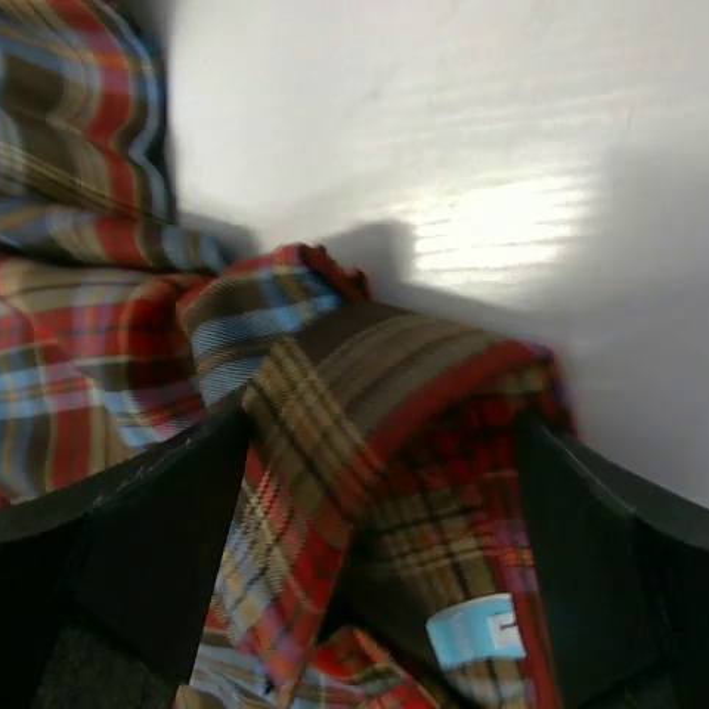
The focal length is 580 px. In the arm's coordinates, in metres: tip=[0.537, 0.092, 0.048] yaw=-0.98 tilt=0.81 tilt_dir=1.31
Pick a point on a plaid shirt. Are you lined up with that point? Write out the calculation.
Plaid shirt: at (84, 325)
Where the gripper would land if lowered straight down: (378, 424)
Gap right in the image: about -0.102 m
Gap up in the image: about 0.015 m
Image right, in the arm's axes = (cos(yaw), sin(yaw)) = (cos(-0.98), sin(-0.98)) = (0.557, -0.830)
Image up, in the arm's axes = (-sin(yaw), cos(yaw)) = (0.830, 0.557)
Move = gap right * image right + gap up * image up = -0.102 * (0.557, -0.830) + 0.015 * (0.830, 0.557) = (-0.044, 0.093) m
Goal = tip + move = (0.537, 0.092) + (-0.044, 0.093) = (0.493, 0.185) m
Length of the move = sqrt((-0.044)^2 + 0.093^2) = 0.103 m
Lined up (within 0.02 m)? 0.103 >= 0.02, so no
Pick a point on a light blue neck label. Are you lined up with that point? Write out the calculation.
Light blue neck label: at (479, 628)
Where the gripper would land if lowered straight down: (378, 424)
Gap right in the image: about 0.029 m
Gap up in the image: about -0.052 m
Image right, in the arm's axes = (cos(yaw), sin(yaw)) = (cos(-0.98), sin(-0.98)) = (0.557, -0.830)
Image up, in the arm's axes = (-sin(yaw), cos(yaw)) = (0.830, 0.557)
Move = gap right * image right + gap up * image up = 0.029 * (0.557, -0.830) + (-0.052) * (0.830, 0.557) = (-0.027, -0.053) m
Goal = tip + move = (0.537, 0.092) + (-0.027, -0.053) = (0.510, 0.039) m
Length of the move = sqrt((-0.027)^2 + (-0.053)^2) = 0.059 m
Lined up (within 0.02 m)? 0.059 >= 0.02, so no
